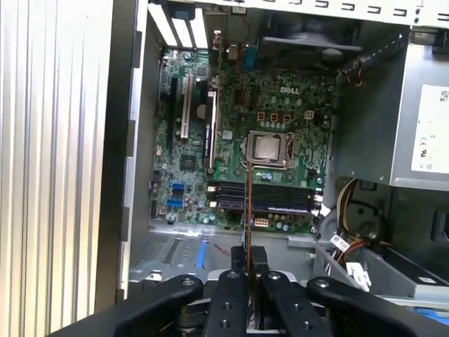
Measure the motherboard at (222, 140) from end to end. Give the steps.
Real size: about 24.6 cm
Endpoints: (155, 134), (327, 151)
Size in the image = sqrt((327 - 155)^2 + (151 - 134)^2) = 173 px
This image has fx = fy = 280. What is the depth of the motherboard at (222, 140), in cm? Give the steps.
Depth = focal length * real size / size in the image = 280 * 24.6 / 173 = 39.8 cm
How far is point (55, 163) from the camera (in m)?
0.41
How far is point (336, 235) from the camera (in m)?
0.38
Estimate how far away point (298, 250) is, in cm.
42.4
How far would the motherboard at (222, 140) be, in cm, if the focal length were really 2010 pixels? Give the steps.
Depth = focal length * real size / size in the image = 2010 * 24.6 / 173 = 285.8 cm
